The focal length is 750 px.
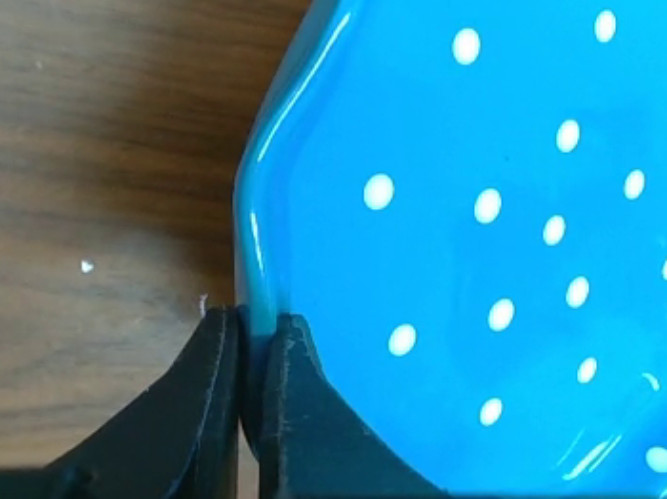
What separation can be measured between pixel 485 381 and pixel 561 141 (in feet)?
0.205

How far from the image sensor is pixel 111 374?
0.235 meters

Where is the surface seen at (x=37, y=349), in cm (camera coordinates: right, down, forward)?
(-9.0, 3.0, 22.4)

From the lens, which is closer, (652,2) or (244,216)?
(244,216)

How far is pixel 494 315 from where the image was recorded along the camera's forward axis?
186 mm

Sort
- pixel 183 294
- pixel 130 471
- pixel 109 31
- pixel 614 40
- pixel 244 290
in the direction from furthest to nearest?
pixel 183 294
pixel 109 31
pixel 614 40
pixel 244 290
pixel 130 471

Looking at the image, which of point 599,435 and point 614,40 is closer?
point 614,40

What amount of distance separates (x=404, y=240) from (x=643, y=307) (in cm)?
9.6

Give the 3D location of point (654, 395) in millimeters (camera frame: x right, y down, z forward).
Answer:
(98, 44, 233)

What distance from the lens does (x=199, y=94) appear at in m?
0.222

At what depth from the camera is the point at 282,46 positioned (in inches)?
8.94

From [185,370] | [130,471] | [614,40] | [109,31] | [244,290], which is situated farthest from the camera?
[109,31]

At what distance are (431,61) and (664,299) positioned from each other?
119 mm

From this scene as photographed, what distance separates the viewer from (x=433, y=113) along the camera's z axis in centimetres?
15.7

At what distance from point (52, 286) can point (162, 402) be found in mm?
139

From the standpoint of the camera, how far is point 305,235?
0.146 meters

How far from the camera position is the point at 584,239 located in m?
0.197

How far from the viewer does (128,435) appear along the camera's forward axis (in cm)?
8.5

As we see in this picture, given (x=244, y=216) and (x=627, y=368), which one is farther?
(x=627, y=368)

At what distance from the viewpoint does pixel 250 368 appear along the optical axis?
0.387 feet

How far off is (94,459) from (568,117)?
5.63 inches

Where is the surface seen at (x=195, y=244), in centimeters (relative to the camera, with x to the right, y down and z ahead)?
(-4.4, -0.2, 23.4)
